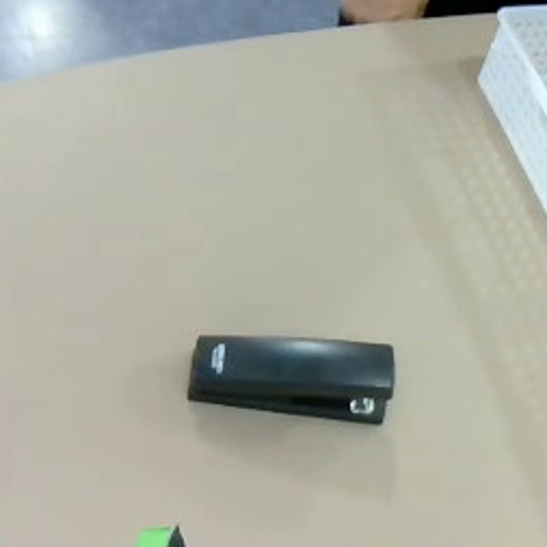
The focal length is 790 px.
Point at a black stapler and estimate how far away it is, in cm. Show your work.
Pixel: (290, 377)
Edge pixels: (190, 367), (393, 385)
Size in pixels = √((393 - 190)² + (385 - 367)²) = 204 px
Actual size ≈ 11.3 cm
Distance = focal length × actual size / size in pixels = 790 × 11.3 / 204 = 43.8 cm
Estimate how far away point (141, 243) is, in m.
0.489
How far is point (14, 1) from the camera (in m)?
1.643
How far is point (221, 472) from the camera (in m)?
0.445
